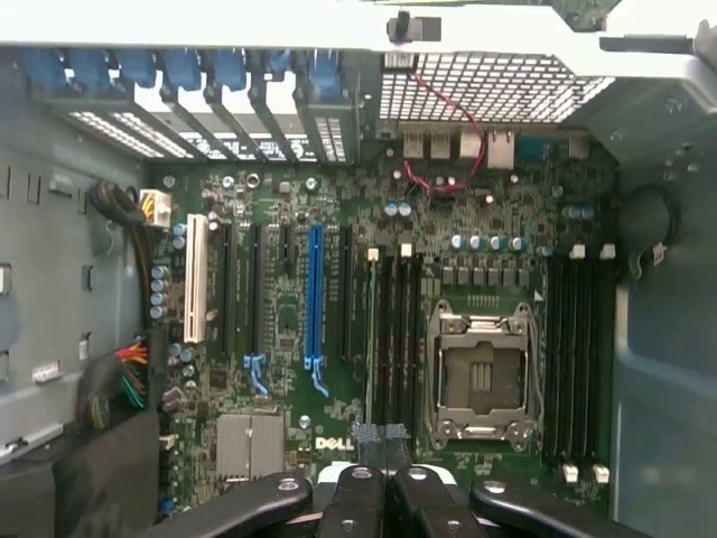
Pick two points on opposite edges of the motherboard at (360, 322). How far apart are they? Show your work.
True span ~ 31.6 cm
Edge pixels: (154, 321), (606, 325)
Apparent span = sqrt((606 - 154)**2 + (325 - 321)**2) = 452 px
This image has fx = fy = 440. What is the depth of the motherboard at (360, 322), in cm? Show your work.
Depth = focal length * true span / apparent span = 440 * 31.6 / 452 = 30.8 cm
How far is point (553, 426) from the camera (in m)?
0.304
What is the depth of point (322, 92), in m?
0.197
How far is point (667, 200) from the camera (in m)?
0.250
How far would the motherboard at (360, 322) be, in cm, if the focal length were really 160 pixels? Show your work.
Depth = focal length * true span / apparent span = 160 * 31.6 / 452 = 11.2 cm
